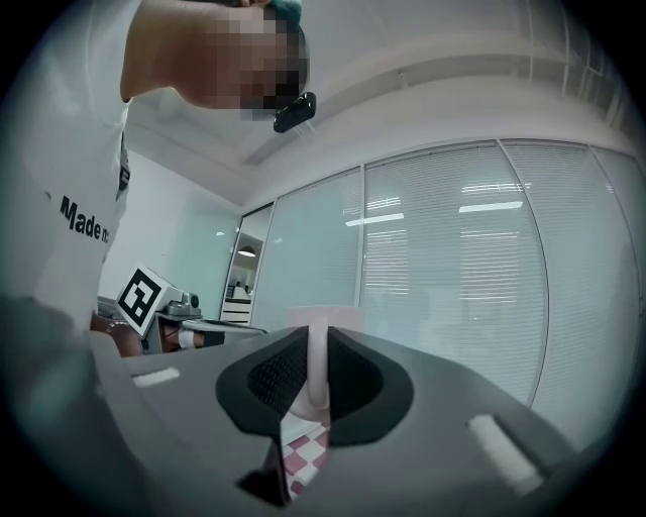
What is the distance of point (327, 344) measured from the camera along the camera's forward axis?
3.90 inches

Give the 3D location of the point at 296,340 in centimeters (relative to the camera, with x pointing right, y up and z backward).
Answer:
(-1.7, -5.5, -8.9)

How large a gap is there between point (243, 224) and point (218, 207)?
22.17 inches

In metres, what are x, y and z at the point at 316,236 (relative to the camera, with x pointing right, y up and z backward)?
(-0.066, 0.166, -1.428)

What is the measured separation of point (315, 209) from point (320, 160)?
2.547ft

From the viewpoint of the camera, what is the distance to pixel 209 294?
7.063 feet

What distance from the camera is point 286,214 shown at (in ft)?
5.995

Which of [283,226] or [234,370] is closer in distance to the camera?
[234,370]

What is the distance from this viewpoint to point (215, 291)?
2.235 metres

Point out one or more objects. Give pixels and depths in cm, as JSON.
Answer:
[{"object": "pale handle", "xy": [318, 367], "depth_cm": 9.5}]

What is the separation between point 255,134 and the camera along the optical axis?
2.339 m

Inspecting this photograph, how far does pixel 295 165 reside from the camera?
2084mm

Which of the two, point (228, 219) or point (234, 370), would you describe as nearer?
point (234, 370)

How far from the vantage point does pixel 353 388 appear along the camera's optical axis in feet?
0.228

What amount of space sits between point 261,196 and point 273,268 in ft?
4.680

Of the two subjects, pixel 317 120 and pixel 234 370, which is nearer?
pixel 234 370

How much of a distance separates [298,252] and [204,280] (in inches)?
73.14

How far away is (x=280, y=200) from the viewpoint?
2.020 metres
